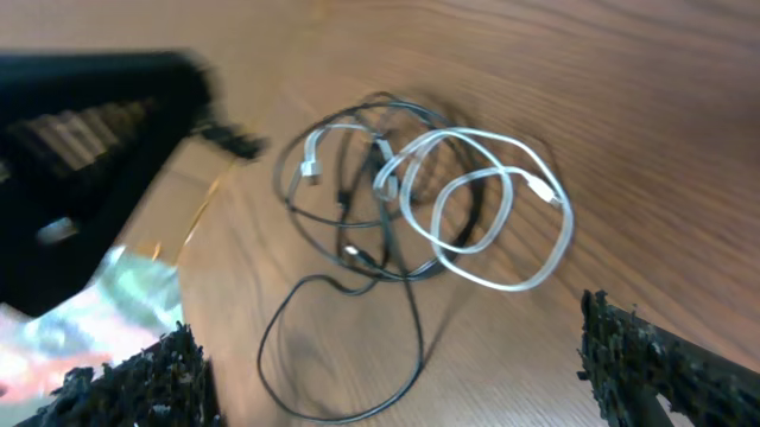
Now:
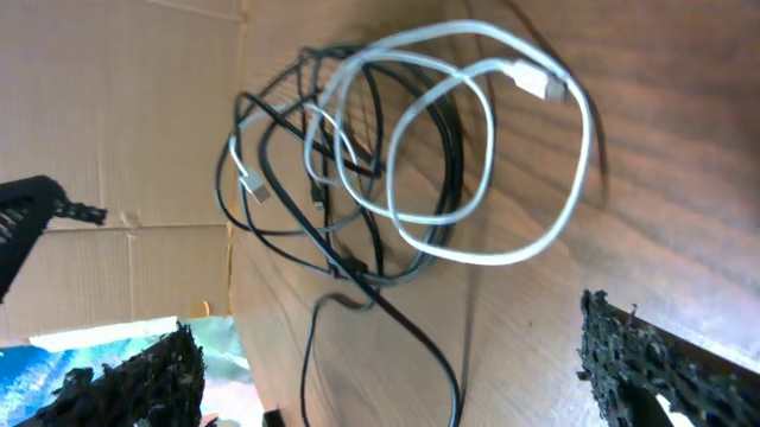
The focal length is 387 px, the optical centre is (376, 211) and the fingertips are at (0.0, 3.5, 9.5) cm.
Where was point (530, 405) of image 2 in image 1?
[472, 381]
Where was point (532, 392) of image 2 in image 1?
[477, 372]
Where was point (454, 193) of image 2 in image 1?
[464, 235]
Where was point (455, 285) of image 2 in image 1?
[443, 294]
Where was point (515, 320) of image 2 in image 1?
[481, 327]
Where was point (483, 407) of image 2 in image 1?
[436, 378]
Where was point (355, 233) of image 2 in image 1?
[365, 235]
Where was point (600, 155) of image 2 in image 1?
[569, 250]
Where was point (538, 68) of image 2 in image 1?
[551, 188]
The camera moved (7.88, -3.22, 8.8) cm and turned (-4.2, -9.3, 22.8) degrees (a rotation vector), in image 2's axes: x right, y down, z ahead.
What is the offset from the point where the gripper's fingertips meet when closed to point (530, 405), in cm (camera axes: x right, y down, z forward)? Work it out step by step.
Same point in image 1: (472, 381)
Lens distortion: small
Corrected for the turn = (472, 381) rotated by (4.2, 9.3, -22.8) degrees = (594, 295)
Parallax in y = 295 - 405 = -110 px
Pixels from centre = 295 - 211 = 84 px
Depth = (focal length * move down - pixels from centre * move ahead) / parallax = (387 * (-3.22) - 84 * 8.8) / (-110) = (-1246.14 - 739.2) / (-110) = -1985.34 / (-110) = 18.0 cm
Right of the camera ≈ 7.3 cm
Down from the camera ≈ 9.1 cm
Offset = (right, down, depth) - fingertips = (7.3, 9.1, 18.0) - (0.0, 3.5, 9.5) = (7.3, 5.6, 8.5) cm
Between the fingers? no
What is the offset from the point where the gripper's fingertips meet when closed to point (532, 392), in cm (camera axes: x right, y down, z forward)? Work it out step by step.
Same point in image 1: (477, 372)
Lens distortion: small
Corrected for the turn = (477, 372) rotated by (4.2, 9.3, -22.8) degrees = (596, 284)
Parallax in y = 284 - 392 = -108 px
Pixels from centre = 284 - 211 = 73 px
Depth = (focal length * move down - pixels from centre * move ahead) / parallax = (387 * (-3.22) - 73 * 8.8) / (-108) = (-1246.14 - 642.4) / (-108) = -1888.54 / (-108) = 17.5 cm
Right of the camera = (x - centre x) * depth / focal length = (532 - 376) * 17.5 / 387 = 7.1 cm
Down from the camera = (y - centre y) * depth / focal length = (392 - 211) * 17.5 / 387 = 8.2 cm
Offset = (right, down, depth) - fingertips = (7.1, 8.2, 17.5) - (0.0, 3.5, 9.5) = (7.1, 4.7, 8.0) cm
Between the fingers? no
